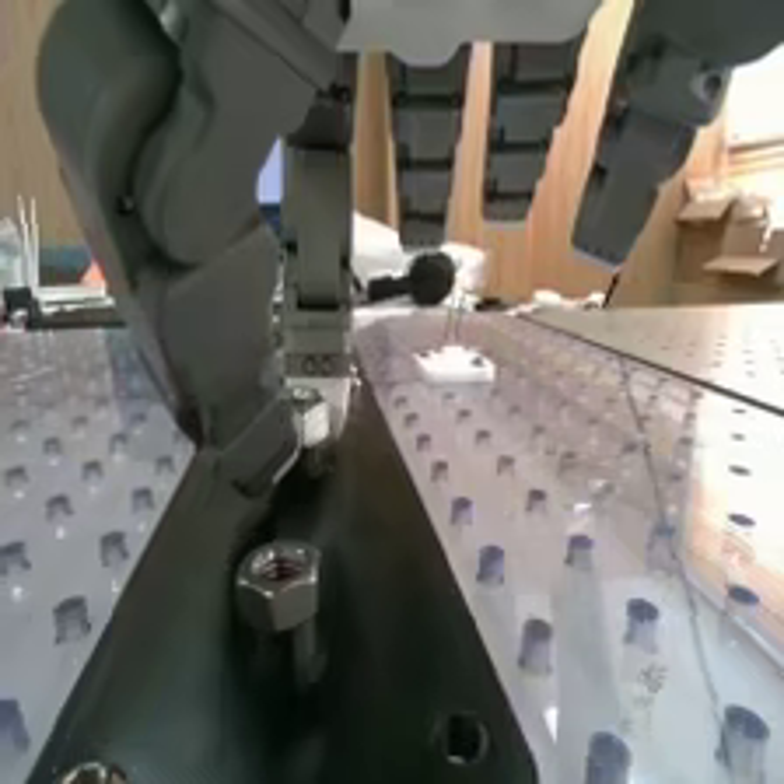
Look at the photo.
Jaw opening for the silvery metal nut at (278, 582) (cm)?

1.2

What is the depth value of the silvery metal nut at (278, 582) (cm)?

7.6

